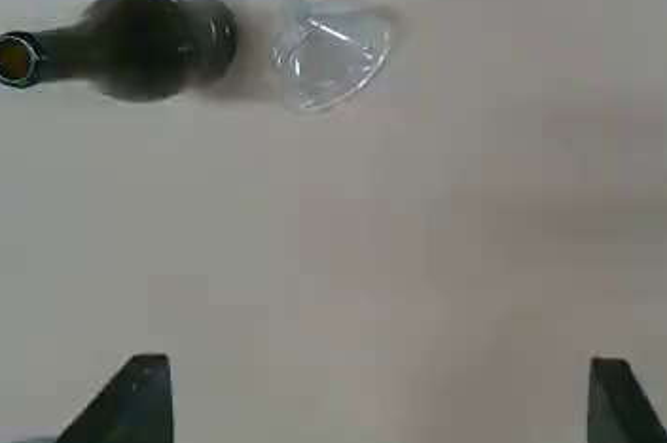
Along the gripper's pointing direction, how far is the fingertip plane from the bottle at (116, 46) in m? 0.324 m
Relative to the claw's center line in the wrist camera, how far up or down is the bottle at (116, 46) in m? 0.066 m up
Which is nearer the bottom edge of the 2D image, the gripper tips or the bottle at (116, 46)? the gripper tips
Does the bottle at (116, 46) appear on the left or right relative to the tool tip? left
